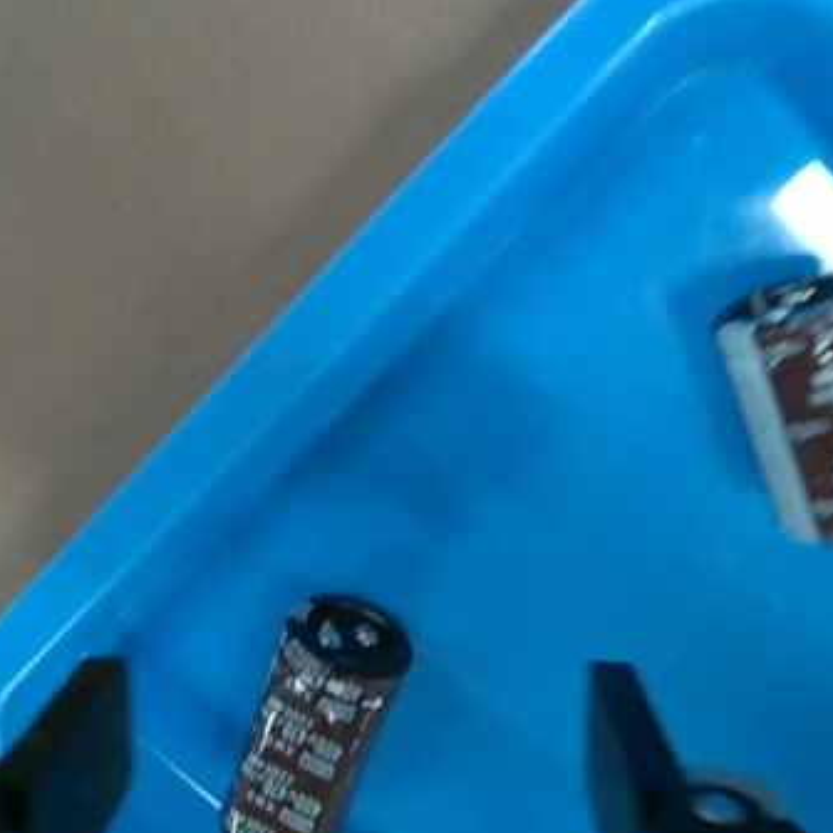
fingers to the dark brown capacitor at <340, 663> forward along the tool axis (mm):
42
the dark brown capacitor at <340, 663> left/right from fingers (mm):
6 left
